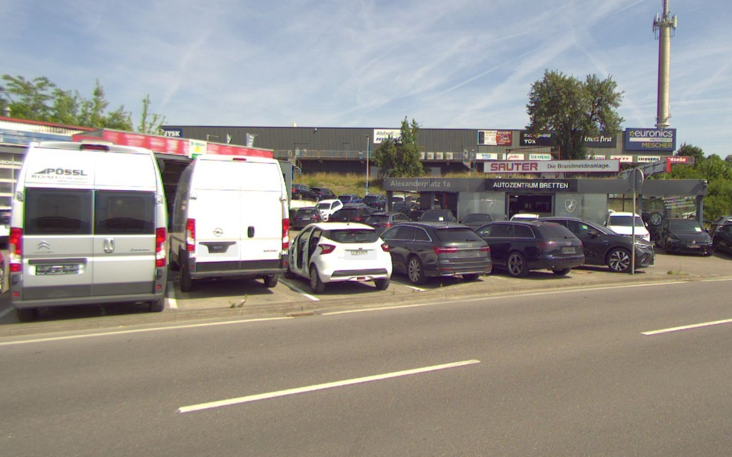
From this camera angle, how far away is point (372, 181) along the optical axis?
66611 mm

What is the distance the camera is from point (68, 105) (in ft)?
144

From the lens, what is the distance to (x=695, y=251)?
2006cm

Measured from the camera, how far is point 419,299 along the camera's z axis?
9385 millimetres

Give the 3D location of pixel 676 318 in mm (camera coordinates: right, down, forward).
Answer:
(4885, 1373, 7537)

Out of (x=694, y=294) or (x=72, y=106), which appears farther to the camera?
(x=72, y=106)

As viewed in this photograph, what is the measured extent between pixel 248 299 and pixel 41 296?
9.49 feet

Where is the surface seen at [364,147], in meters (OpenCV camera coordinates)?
(-0.13, -11.72, 76.22)

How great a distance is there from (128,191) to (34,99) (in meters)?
40.7

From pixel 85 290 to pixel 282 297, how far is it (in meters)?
2.96

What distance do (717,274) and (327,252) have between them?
1159cm

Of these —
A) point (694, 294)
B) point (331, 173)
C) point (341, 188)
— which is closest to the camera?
point (694, 294)

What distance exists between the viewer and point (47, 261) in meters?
7.92

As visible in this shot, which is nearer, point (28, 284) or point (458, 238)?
point (28, 284)

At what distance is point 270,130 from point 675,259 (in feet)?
224

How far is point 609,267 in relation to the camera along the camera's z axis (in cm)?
1454

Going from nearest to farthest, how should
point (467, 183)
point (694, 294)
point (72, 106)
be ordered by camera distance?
point (694, 294)
point (467, 183)
point (72, 106)

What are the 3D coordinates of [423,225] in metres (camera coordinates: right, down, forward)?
(1.41, -0.07, 12.11)

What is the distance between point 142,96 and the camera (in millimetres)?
48058

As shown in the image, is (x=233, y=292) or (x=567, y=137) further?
(x=567, y=137)

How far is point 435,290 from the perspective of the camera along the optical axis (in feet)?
33.7

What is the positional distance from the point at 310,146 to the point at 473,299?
68135 mm

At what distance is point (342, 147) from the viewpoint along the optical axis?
76.8 meters
